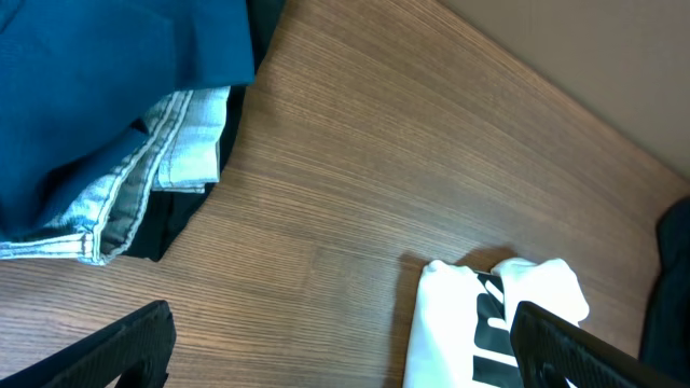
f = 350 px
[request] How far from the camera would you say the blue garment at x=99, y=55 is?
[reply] around 5.7 inches
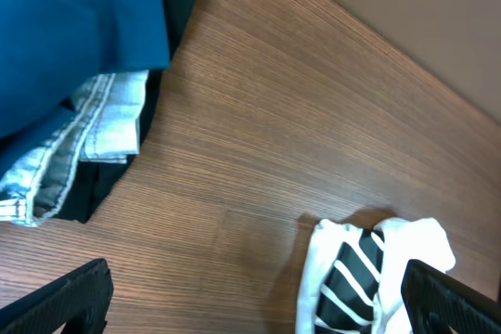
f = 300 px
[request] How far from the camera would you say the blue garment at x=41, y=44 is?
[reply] around 5.6 inches
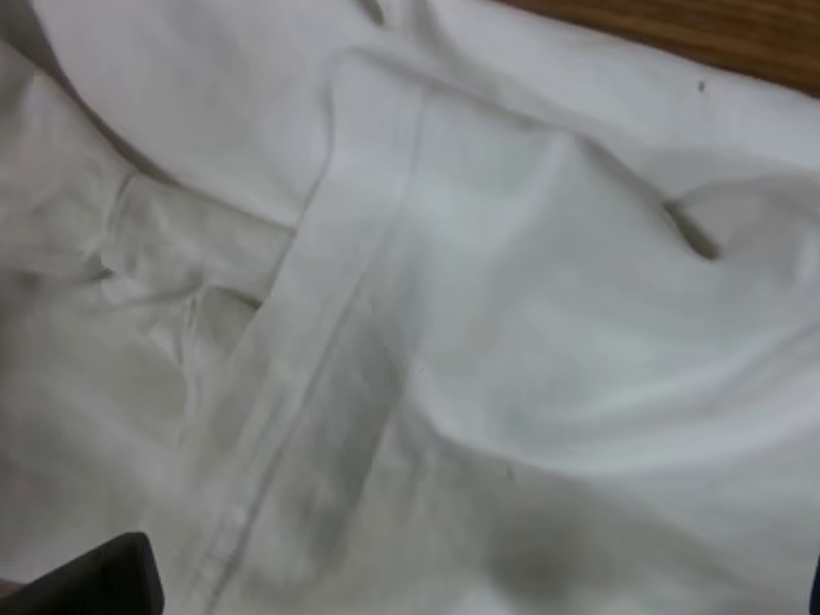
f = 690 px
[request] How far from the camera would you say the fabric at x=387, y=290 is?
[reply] around 7.4 inches
